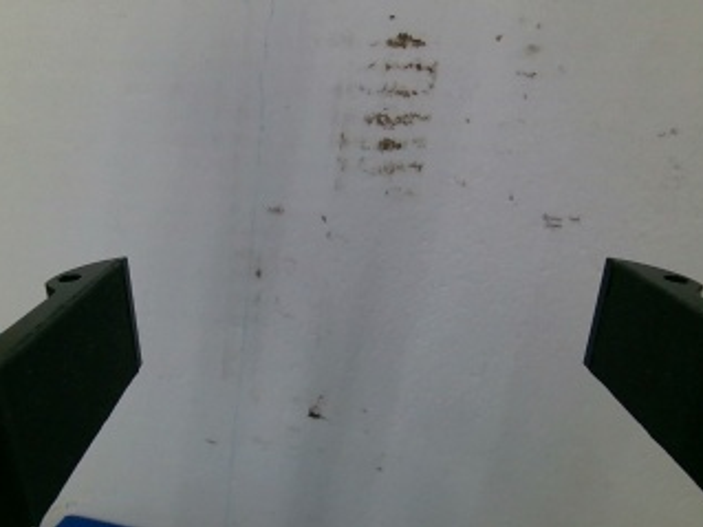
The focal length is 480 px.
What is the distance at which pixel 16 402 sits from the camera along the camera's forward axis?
0.201ft

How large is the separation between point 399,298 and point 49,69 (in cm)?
20.3

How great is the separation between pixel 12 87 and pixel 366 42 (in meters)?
0.176

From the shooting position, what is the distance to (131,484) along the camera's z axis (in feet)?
0.824

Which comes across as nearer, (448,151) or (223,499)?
(448,151)

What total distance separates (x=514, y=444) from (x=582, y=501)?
0.142ft

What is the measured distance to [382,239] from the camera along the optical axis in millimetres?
224

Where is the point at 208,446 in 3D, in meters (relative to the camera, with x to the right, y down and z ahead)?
(-0.075, 0.096, 0.245)

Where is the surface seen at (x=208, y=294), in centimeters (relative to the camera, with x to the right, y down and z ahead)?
(-7.1, 1.5, 23.3)

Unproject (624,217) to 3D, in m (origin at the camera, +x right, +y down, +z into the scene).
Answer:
(0.119, -0.020, 0.217)

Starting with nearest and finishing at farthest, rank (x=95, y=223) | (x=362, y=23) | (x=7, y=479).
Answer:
(x=7, y=479), (x=362, y=23), (x=95, y=223)

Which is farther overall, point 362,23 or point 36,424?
point 362,23

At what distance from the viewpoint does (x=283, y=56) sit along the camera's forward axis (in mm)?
216

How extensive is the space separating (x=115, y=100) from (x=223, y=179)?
6.6cm

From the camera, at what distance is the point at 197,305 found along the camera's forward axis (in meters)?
0.235

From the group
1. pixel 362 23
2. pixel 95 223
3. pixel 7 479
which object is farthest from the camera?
pixel 95 223

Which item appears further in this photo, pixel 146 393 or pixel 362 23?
pixel 146 393

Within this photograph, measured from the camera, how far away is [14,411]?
0.199 ft

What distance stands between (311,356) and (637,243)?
0.156 meters

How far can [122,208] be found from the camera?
0.230 m

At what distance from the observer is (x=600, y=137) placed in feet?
0.699

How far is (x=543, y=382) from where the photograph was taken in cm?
22.9

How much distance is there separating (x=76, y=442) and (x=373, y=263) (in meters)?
0.163
